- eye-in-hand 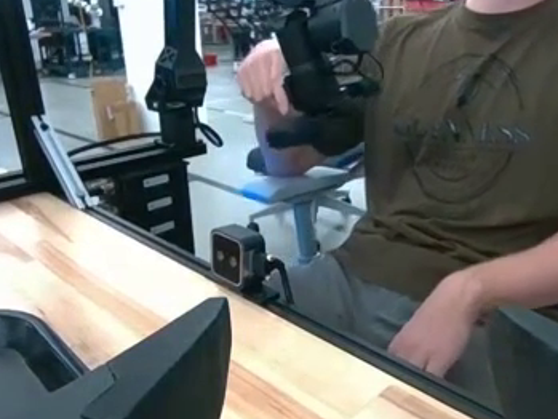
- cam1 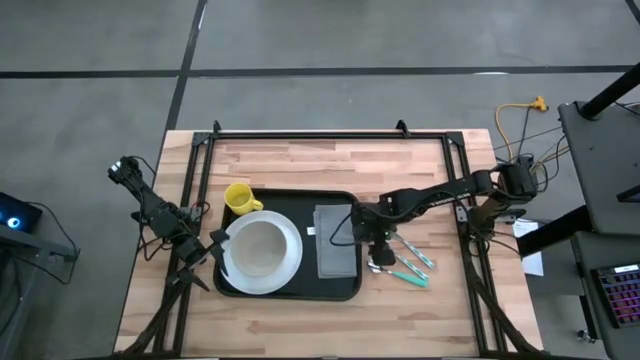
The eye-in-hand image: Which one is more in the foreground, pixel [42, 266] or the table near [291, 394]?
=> The table near [291, 394]
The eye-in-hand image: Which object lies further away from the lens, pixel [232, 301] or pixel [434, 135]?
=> Pixel [434, 135]
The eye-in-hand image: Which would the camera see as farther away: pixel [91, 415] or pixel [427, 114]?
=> Pixel [427, 114]
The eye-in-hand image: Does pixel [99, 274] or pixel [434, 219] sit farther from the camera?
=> Pixel [434, 219]
